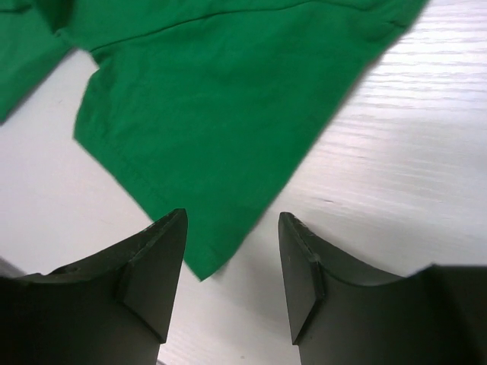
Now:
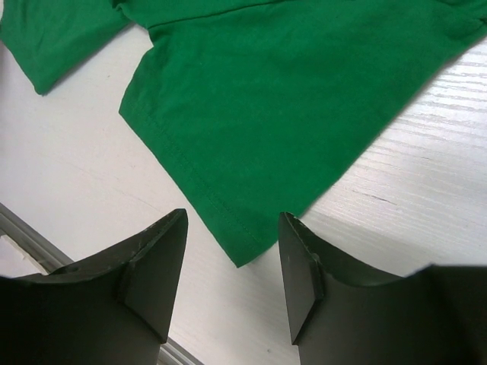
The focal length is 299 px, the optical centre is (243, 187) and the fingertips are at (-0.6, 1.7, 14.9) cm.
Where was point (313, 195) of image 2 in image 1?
[263, 203]
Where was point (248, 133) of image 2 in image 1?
[198, 147]
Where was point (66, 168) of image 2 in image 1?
[30, 197]
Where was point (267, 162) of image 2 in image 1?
[218, 174]
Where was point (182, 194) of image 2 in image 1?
[144, 213]
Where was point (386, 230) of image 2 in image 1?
[336, 230]
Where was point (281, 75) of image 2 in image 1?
[220, 88]
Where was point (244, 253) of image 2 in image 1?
[206, 265]
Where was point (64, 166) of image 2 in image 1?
[27, 195]
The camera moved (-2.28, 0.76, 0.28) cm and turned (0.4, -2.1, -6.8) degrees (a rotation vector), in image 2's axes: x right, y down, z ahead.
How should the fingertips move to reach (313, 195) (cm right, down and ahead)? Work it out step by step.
Match in image 1: (263, 203)
Lens distortion: small
Without the rotation = (263, 203) rotated by (-0.4, 2.1, 6.8) degrees = (272, 208)
Shift in x = 272 − 313 = -41 px
Pixels from centre = 272 − 243 = 29 px
Depth = (focal length × move right − pixels from centre × move ahead) / shift = (299 × (-2.28) − 29 × 0.28) / (-41) = (-681.72 − 8.12) / (-41) = -689.84 / (-41) = 16.8 cm
Right of the camera = (x − centre x) × depth / focal length = (313 − 243) × 16.8 / 299 = 3.9 cm
Down from the camera = (y − centre y) × depth / focal length = (195 − 187) × 16.8 / 299 = 0.4 cm
From the fingertips = (right, down, depth) − fingertips = (3.9, 0.4, 16.8) − (-0.6, 1.7, 14.9) = (4.5, -1.3, 1.9) cm
If I closed now, would that point be between the fingertips? no
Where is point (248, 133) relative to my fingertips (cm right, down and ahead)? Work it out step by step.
Match in image 1: (198, 147)
Lens distortion: small
Without the rotation = (198, 147) rotated by (-0.4, 2.1, 6.8) degrees = (214, 145)
Shift in x = 214 − 248 = -34 px
Pixels from centre = 214 − 243 = -29 px
Depth = (focal length × move right − pixels from centre × move ahead) / shift = (299 × (-2.28) − (-29) × 0.28) / (-34) = (-681.72 − (-8.12)) / (-34) = -673.6 / (-34) = 19.8 cm
Right of the camera = (x − centre x) × depth / focal length = (248 − 243) × 19.8 / 299 = 0.3 cm
Down from the camera = (y − centre y) × depth / focal length = (133 − 187) × 19.8 / 299 = -3.6 cm
From the fingertips = (right, down, depth) − fingertips = (0.3, -3.6, 19.8) − (-0.6, 1.7, 14.9) = (0.9, -5.3, 4.9) cm
If I closed now, would that point be between the fingertips? no
